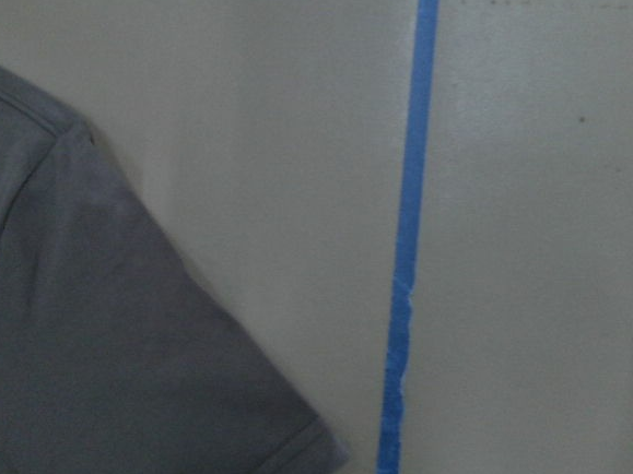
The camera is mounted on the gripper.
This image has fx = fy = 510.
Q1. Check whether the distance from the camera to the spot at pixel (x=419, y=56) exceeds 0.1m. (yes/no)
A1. yes

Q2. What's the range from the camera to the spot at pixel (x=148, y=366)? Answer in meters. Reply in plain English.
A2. The spot at pixel (x=148, y=366) has a depth from the camera of 0.246m.

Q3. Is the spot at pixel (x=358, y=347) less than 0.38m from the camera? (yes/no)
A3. yes

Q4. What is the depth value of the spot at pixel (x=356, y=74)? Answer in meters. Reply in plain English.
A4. From where the picture was taken, the spot at pixel (x=356, y=74) is about 0.253m away.

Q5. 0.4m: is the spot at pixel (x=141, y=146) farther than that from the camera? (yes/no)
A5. no

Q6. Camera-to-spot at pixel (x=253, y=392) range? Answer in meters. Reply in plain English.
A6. Seen from the camera, the spot at pixel (x=253, y=392) lies at a depth of 0.238m.

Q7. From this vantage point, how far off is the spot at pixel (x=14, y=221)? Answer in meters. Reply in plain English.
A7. The spot at pixel (x=14, y=221) lies at roughly 0.262m from the camera.

